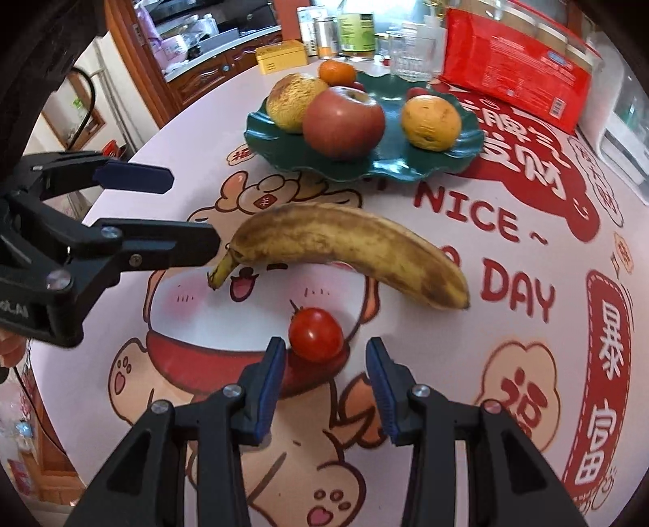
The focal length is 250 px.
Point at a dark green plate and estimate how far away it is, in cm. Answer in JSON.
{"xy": [395, 158], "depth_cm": 18.9}
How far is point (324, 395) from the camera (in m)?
0.12
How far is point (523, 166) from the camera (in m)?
0.18
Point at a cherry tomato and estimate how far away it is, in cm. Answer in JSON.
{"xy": [316, 337], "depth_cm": 11.5}
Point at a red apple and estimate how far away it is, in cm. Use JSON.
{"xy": [343, 123], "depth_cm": 15.0}
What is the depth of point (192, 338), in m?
0.14
